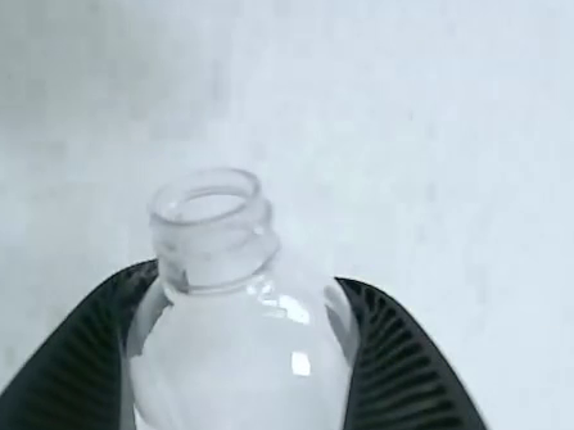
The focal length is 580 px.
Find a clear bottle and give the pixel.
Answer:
[227,340]

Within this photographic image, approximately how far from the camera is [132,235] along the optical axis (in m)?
0.174

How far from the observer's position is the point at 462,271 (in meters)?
0.210

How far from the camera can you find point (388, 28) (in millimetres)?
183

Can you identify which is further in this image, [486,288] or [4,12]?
[486,288]

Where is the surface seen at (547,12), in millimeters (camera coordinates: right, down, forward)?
(86, -67, 197)

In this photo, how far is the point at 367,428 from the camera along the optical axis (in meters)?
0.089

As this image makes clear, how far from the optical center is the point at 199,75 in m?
0.170

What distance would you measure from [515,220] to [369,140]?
0.065 meters

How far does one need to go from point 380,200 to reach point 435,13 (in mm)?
62

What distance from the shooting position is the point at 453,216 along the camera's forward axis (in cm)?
20.4

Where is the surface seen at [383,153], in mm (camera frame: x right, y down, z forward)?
(32, -20, 192)

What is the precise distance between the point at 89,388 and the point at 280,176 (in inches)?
4.04

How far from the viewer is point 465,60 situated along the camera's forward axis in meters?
0.193

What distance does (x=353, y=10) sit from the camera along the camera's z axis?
179mm

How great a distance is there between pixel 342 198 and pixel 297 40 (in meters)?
0.052

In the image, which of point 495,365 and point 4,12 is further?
point 495,365

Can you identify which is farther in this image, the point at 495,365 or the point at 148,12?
the point at 495,365
